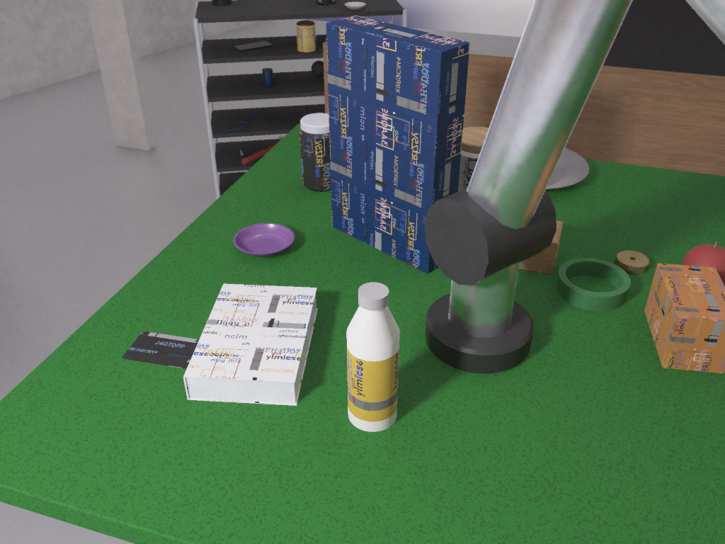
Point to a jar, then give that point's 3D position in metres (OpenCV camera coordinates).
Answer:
(315, 151), at (-0.079, -0.201, 1.174)

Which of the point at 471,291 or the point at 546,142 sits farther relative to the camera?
the point at 471,291

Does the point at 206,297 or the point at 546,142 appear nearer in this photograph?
the point at 546,142

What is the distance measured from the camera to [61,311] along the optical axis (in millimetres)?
2403

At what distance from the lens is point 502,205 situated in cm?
71.8

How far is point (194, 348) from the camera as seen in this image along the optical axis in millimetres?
866

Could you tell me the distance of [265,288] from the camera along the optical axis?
913 mm

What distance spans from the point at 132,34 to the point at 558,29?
3065mm

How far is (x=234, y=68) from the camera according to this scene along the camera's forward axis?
15.266 ft

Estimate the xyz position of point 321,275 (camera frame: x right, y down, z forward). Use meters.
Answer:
(-0.058, 0.006, 1.001)

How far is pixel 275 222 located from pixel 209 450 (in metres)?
0.481

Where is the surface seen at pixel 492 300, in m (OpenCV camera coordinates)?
(0.148, 0.033, 0.798)

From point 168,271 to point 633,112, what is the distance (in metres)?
0.996

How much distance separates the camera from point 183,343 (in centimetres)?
87.4

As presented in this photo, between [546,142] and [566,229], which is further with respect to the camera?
[566,229]

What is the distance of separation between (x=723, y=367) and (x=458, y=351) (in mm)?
312

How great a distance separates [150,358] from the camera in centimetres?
85.0

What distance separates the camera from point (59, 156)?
136.99 inches
